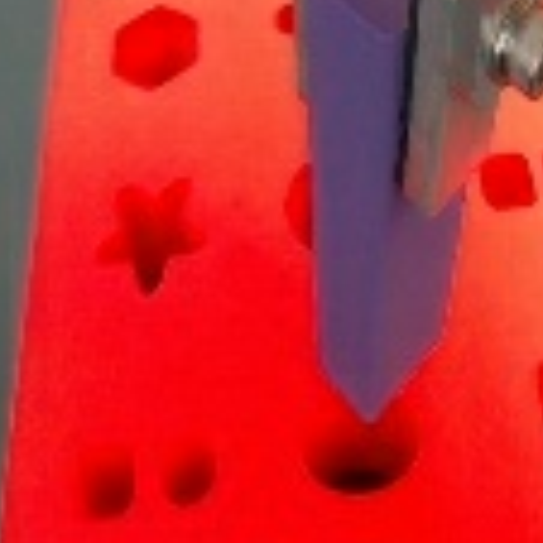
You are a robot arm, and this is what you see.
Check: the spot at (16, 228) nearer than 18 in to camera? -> yep
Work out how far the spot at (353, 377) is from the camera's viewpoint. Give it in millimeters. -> 188 mm
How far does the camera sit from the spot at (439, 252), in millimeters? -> 169 mm
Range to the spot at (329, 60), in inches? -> 5.1 in
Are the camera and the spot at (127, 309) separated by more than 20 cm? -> yep
